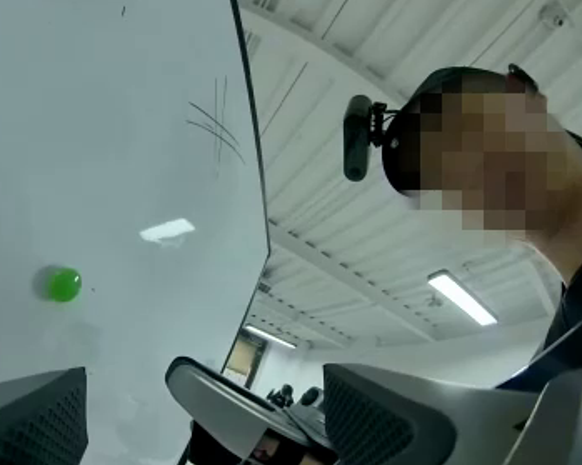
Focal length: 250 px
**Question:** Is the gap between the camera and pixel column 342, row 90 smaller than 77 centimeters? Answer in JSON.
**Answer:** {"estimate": false}

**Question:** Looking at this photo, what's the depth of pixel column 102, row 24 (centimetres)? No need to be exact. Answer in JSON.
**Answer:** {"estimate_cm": 13}

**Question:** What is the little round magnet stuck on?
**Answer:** Whiteboard

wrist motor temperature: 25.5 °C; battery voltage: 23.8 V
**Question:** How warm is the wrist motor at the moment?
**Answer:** The wrist motor is at 25.5 °C.

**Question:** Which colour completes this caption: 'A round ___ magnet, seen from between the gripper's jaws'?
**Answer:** Green

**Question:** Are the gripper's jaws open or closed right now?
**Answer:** They are open

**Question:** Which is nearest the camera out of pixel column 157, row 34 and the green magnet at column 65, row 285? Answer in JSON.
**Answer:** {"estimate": "green magnet at column 65, row 285"}

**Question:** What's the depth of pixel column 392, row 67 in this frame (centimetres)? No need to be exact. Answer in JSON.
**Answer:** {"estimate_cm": 142}

